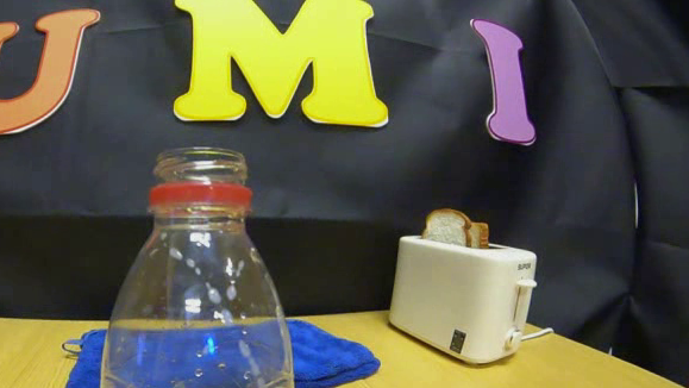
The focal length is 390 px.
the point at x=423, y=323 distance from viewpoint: 49.5 centimetres
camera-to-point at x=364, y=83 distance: 61.3 centimetres
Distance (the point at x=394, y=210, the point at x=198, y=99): 35.7 centimetres
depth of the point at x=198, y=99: 52.2 centimetres
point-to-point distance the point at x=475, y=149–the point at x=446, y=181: 9.9 centimetres
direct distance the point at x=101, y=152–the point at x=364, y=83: 43.1 centimetres
